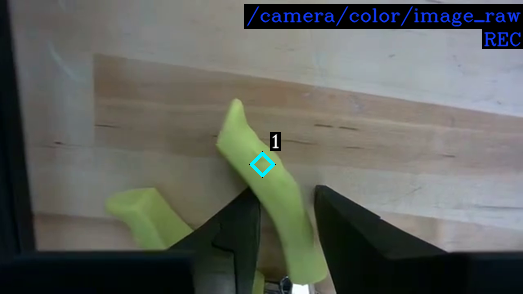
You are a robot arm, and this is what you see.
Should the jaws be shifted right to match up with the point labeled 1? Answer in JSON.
{"answer": false}
